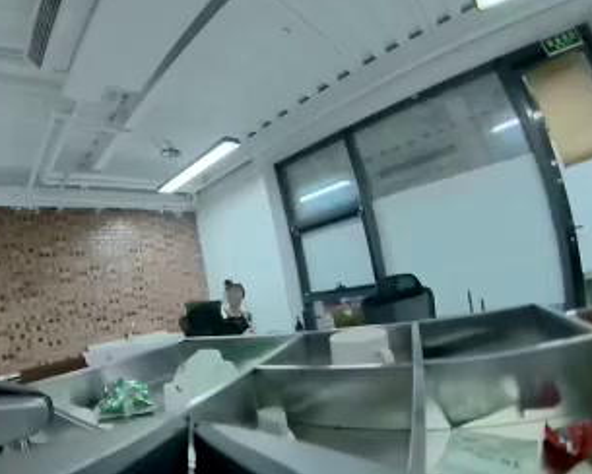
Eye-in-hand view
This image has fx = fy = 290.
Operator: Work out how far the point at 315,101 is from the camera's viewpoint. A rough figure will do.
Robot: 3.1 metres
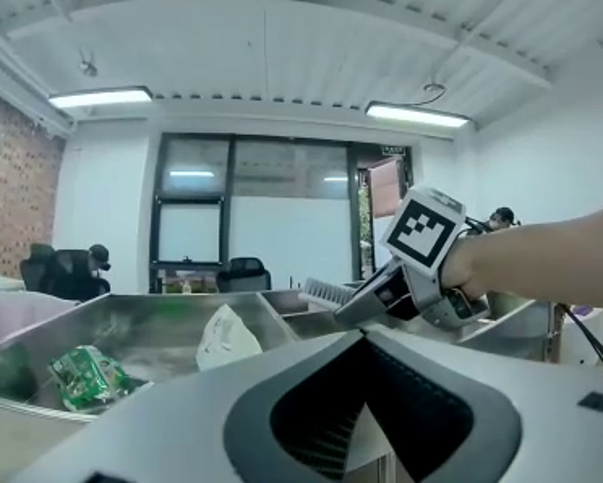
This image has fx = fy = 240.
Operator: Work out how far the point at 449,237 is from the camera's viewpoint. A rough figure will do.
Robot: 0.2 metres
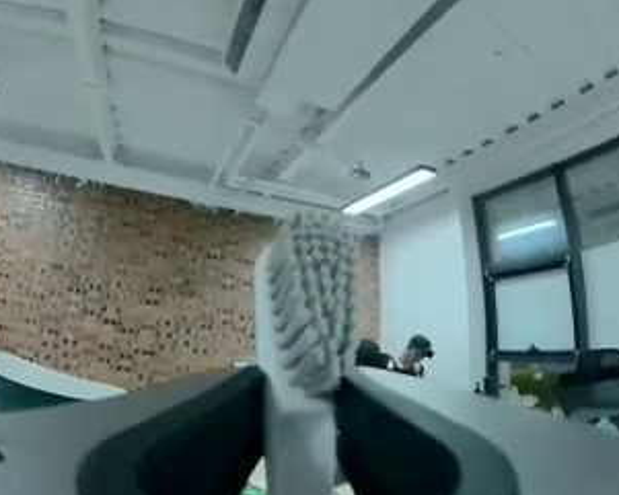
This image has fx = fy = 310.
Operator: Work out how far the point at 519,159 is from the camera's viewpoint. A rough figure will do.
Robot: 2.6 metres
